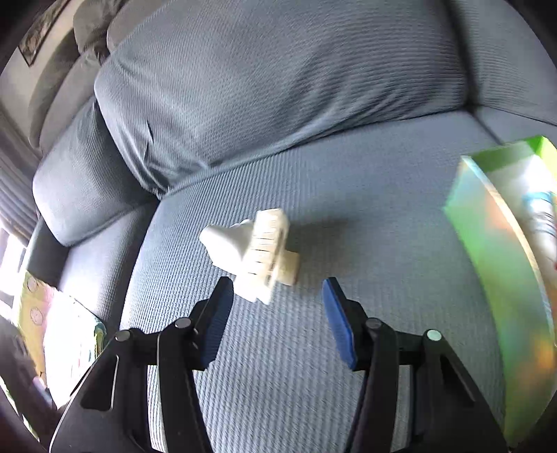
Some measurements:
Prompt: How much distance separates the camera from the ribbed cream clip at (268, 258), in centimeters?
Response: 17.5 centimeters

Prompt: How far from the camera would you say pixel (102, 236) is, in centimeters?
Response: 44.7 centimeters

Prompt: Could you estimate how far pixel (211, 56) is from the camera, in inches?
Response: 8.1 inches

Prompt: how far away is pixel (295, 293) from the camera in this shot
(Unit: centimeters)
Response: 19.0 centimeters

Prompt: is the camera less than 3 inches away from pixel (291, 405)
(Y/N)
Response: N

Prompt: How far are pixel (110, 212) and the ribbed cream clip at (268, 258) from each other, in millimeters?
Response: 503 millimeters

